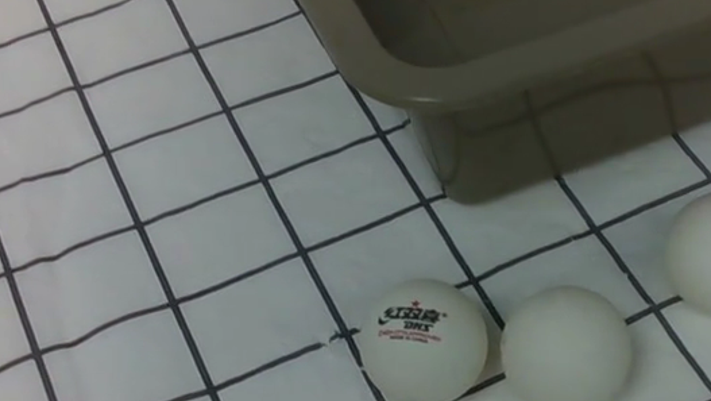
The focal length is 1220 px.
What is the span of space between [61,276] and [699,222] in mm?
218

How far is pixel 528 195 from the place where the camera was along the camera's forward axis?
43.3 centimetres

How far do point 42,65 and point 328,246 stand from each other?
154 mm

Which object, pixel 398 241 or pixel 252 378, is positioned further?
pixel 398 241

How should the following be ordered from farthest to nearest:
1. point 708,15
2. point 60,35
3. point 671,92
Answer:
1. point 60,35
2. point 671,92
3. point 708,15

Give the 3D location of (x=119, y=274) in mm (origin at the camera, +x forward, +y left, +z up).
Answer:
(430, 81, -26)

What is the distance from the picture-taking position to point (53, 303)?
425 mm

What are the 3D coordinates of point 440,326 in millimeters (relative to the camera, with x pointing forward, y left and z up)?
(354, -25, -37)

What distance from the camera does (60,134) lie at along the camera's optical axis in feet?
1.570

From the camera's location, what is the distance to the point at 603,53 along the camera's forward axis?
0.347m

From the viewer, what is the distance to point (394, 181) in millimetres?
444

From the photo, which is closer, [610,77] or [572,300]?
[572,300]

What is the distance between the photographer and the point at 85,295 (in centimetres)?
42.5

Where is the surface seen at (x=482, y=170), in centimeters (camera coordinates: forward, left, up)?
(40.8, -4.2, 1.0)

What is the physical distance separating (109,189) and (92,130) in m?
0.033

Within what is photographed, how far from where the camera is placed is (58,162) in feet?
1.538

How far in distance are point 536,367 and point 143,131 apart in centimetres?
19.5

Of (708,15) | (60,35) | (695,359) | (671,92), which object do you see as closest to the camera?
(708,15)

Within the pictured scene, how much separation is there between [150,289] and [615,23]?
7.13 inches

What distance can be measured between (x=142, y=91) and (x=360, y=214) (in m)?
0.110

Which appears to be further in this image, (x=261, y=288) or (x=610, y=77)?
(x=261, y=288)

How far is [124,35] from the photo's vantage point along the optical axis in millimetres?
513

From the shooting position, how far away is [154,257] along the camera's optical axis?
434 mm
